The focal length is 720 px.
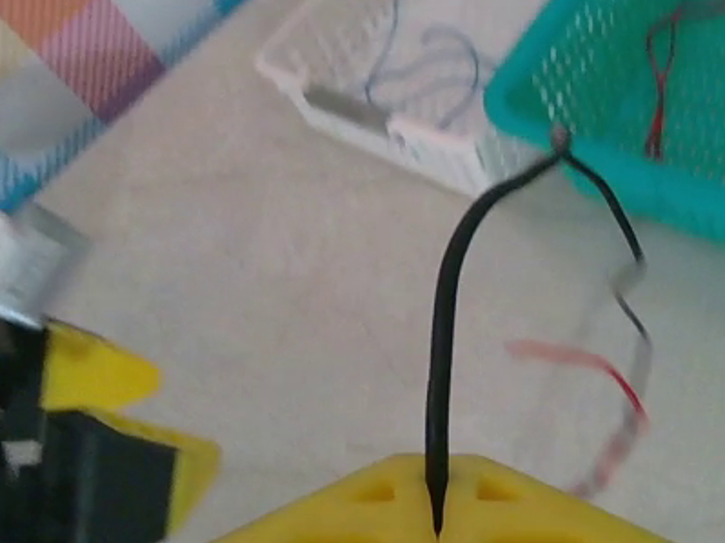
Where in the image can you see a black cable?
(444, 313)

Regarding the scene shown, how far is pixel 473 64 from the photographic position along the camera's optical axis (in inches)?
22.07

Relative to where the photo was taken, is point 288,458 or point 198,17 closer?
point 288,458

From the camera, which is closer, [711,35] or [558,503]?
[558,503]

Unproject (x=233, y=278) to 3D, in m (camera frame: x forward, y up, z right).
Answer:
(0.547, -0.005, -0.096)

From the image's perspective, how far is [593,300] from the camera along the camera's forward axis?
0.432 m

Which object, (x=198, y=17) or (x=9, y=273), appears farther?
(x=198, y=17)

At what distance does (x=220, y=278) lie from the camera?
21.73 inches

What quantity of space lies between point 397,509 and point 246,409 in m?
0.421

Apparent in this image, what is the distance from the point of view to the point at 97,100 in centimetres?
74.0

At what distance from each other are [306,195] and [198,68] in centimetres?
22.3

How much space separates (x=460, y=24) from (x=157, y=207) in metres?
0.300

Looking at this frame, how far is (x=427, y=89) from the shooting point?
1.844 feet

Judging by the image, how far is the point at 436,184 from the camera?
520 millimetres

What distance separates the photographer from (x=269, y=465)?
1.508 feet

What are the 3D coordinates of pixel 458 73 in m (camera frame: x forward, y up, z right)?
(0.560, 0.159, 0.077)

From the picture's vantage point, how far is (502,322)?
0.447 metres

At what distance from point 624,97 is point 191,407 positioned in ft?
1.214
